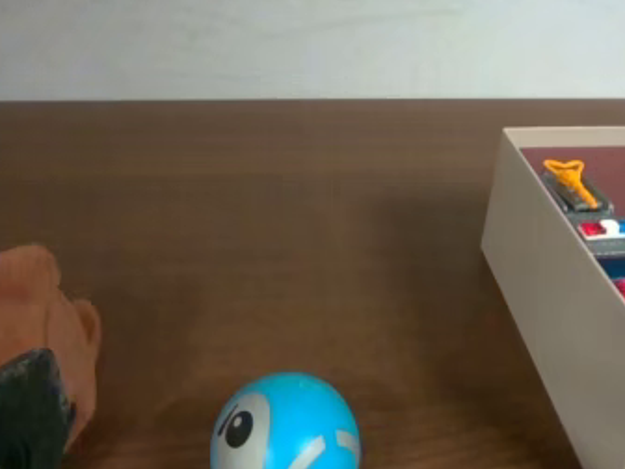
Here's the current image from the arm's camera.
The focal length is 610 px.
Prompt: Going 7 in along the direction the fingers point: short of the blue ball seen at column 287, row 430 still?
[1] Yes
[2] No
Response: 2

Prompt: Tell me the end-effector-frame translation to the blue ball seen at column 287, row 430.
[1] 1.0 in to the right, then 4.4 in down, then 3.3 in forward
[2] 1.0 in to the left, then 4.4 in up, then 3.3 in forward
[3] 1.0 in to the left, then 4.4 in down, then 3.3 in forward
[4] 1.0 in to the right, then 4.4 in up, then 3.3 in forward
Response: 3

